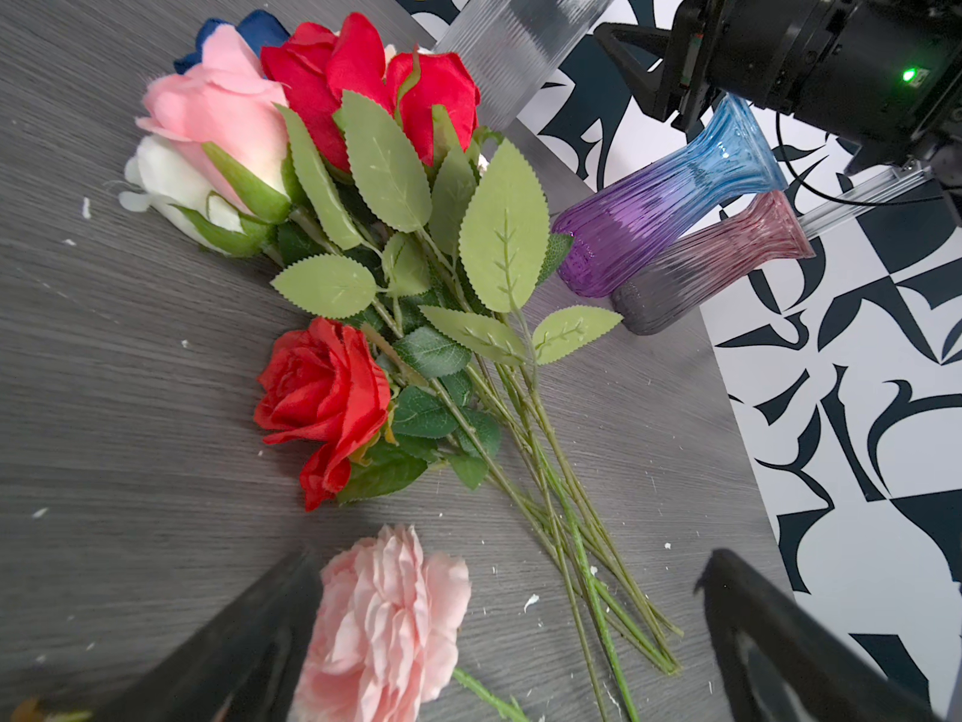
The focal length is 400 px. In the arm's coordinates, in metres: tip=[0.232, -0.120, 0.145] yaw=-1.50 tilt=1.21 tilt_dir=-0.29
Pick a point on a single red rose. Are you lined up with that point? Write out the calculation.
Single red rose: at (323, 401)
Where the gripper would land if it went straight down: (285, 609)
Offset right in the picture ≈ -0.021 m (as if seen from straight overhead; perspective puts the point's pixel right of the landing spot)
Offset up in the picture ≈ 0.069 m
Picture right, in the arm's axes = (cos(yaw), sin(yaw)) = (cos(-1.50), sin(-1.50)) = (0.071, -0.997)
Picture up, in the arm's axes = (-sin(yaw), cos(yaw)) = (0.997, 0.071)
Move = offset right * picture right + offset up * picture up = -0.021 * (0.071, -0.997) + 0.069 * (0.997, 0.071) = (0.067, 0.026) m
Target = tip + move = (0.232, -0.120) + (0.067, 0.026) = (0.299, -0.094) m
Distance to move = sqrt(0.067^2 + 0.026^2) = 0.072 m
Lined up (within 0.02 m)? 0.072 >= 0.02, so no
